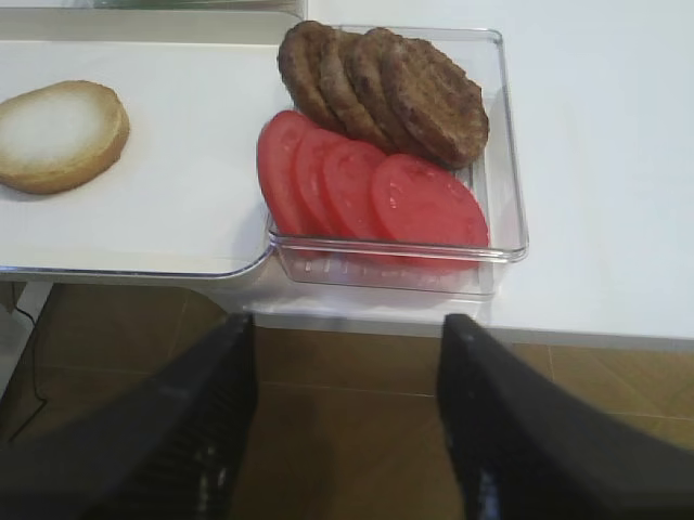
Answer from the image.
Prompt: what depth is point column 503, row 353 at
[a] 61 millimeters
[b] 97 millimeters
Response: b

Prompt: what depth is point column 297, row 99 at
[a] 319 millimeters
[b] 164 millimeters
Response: a

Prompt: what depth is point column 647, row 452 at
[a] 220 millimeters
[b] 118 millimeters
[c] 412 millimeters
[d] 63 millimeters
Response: d

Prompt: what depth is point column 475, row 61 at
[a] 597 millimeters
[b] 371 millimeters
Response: b

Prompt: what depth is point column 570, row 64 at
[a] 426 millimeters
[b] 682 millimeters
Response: a

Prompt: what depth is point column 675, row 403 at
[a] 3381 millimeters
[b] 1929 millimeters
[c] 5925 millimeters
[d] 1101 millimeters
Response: d

